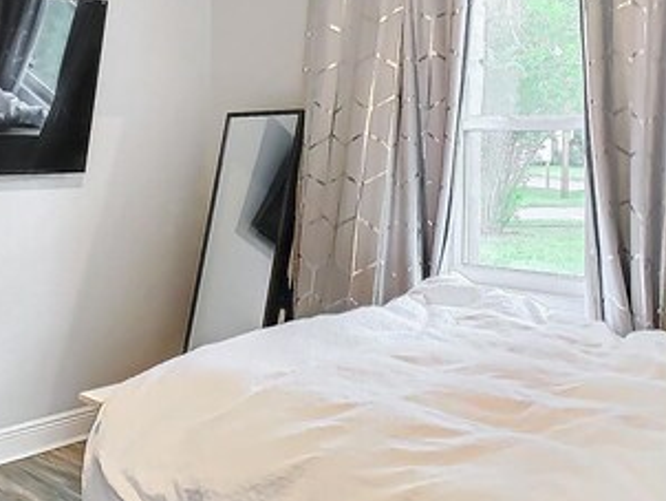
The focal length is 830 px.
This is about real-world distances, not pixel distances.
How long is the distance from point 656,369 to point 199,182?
8.38ft

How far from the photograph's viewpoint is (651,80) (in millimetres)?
2619

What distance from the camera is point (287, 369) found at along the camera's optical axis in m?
2.09

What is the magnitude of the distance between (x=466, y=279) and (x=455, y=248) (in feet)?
0.98

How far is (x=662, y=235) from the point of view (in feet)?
8.70

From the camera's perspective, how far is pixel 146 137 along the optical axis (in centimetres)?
384

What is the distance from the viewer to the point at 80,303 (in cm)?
367

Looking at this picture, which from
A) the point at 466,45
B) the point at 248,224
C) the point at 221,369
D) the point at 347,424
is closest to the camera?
the point at 347,424

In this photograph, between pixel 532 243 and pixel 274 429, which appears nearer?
pixel 274 429

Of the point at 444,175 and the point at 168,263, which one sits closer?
the point at 444,175

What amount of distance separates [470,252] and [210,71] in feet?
5.38

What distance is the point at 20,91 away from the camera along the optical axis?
314 cm

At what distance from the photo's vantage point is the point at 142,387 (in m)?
2.08

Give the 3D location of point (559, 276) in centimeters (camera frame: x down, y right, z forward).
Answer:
(9, 81, 310)

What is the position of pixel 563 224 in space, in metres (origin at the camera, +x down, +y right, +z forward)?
(-0.10, 0.83, 3.11)

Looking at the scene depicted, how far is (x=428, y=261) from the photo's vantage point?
3.21 meters

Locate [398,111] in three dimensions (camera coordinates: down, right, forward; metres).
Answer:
(-0.54, 0.25, 3.21)

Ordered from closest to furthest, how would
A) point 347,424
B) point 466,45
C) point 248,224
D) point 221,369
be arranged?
point 347,424 → point 221,369 → point 466,45 → point 248,224

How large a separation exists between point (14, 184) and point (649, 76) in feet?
7.94

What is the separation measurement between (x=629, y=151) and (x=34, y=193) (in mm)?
2314

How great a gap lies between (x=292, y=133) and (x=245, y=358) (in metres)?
1.70

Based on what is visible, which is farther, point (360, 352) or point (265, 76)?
point (265, 76)

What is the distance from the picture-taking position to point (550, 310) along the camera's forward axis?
9.36 feet
